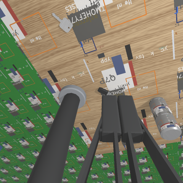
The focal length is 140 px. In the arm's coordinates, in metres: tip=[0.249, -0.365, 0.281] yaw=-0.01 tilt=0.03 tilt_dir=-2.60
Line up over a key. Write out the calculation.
Key: at (64, 23)
Going straight down, the gripper lands at: (110, 26)
Offset right in the picture ~ -0.114 m
Offset up in the picture ~ 0.006 m
Picture right, in the arm's axes = (cos(yaw), sin(yaw)) = (cos(-0.01), sin(-0.01)) = (1.000, -0.010)
Picture up, in the arm's axes = (-sin(yaw), cos(yaw)) = (0.010, 1.000)
Move = offset right * picture right + offset up * picture up = -0.114 * (1.000, -0.010) + 0.006 * (0.010, 1.000) = (-0.114, 0.007) m
Target = tip + move = (0.249, -0.365) + (-0.114, 0.007) = (0.135, -0.358) m
Distance to move = sqrt((-0.114)**2 + 0.007**2) = 0.114 m
Lined up before the move (within 0.02 m)? 0.114 >= 0.02, so no
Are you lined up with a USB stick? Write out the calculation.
USB stick: at (103, 91)
Going straight down, the gripper lands at: (110, 26)
Offset right in the picture ~ -0.014 m
Offset up in the picture ~ -0.189 m
Picture right, in the arm's axes = (cos(yaw), sin(yaw)) = (cos(-0.01), sin(-0.01)) = (1.000, -0.010)
Picture up, in the arm's axes = (-sin(yaw), cos(yaw)) = (0.010, 1.000)
Move = offset right * picture right + offset up * picture up = -0.014 * (1.000, -0.010) + (-0.189) * (0.010, 1.000) = (-0.016, -0.189) m
Target = tip + move = (0.249, -0.365) + (-0.016, -0.189) = (0.233, -0.554) m
Distance to move = sqrt((-0.016)**2 + (-0.189)**2) = 0.190 m
Lined up (within 0.02 m)? 0.190 >= 0.02, so no
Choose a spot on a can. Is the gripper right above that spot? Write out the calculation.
Can: at (164, 119)
Going straight down, the gripper lands at: (110, 26)
Offset right in the picture ~ 0.154 m
Offset up in the picture ~ -0.210 m
Picture right, in the arm's axes = (cos(yaw), sin(yaw)) = (cos(-0.01), sin(-0.01)) = (1.000, -0.010)
Picture up, in the arm's axes = (-sin(yaw), cos(yaw)) = (0.010, 1.000)
Move = offset right * picture right + offset up * picture up = 0.154 * (1.000, -0.010) + (-0.210) * (0.010, 1.000) = (0.152, -0.212) m
Target = tip + move = (0.249, -0.365) + (0.152, -0.212) = (0.401, -0.577) m
Distance to move = sqrt(0.152**2 + (-0.212)**2) = 0.261 m
Lined up (within 0.02 m)? 0.261 >= 0.02, so no
